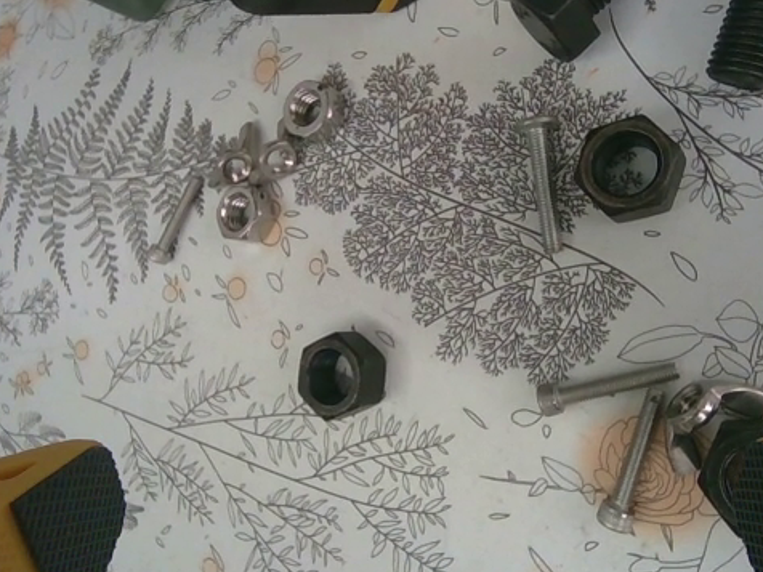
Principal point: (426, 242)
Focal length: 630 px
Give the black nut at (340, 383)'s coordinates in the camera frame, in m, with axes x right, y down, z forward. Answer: (-0.027, 0.045, 0.199)
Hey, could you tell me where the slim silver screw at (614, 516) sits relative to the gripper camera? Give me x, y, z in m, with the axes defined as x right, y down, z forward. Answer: (0.045, 0.066, 0.150)
